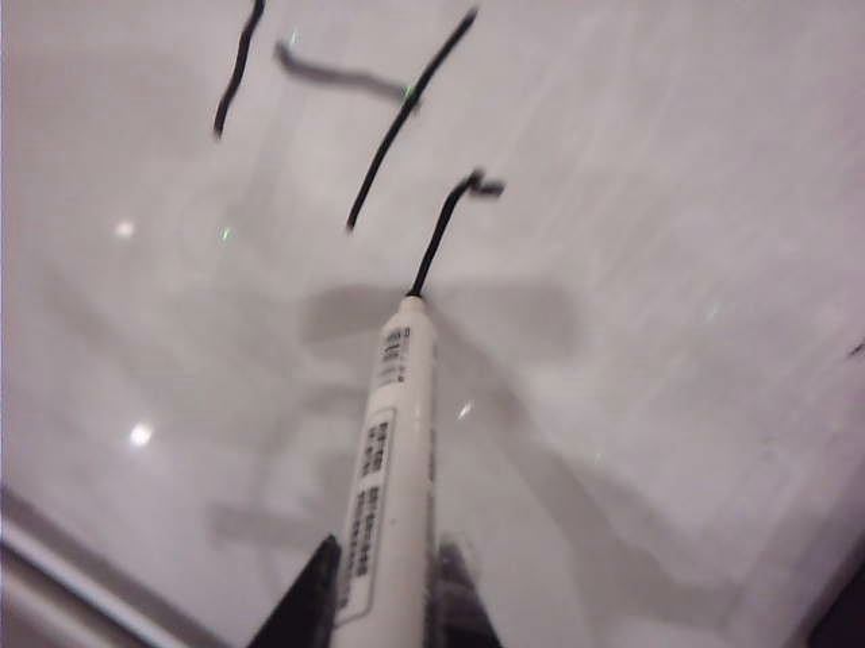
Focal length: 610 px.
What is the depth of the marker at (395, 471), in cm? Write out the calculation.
Actual size ≈ 1.4 cm
Endpoints: (356, 467), (432, 476)
Apparent size = sqrt((432 - 356)^2 + (476 - 467)^2) = 77 px
Depth = focal length * actual size / apparent size = 610 * 1.4 / 77 = 11.1 cm
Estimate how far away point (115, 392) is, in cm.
23.7
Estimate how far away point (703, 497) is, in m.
0.177
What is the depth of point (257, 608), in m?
0.266
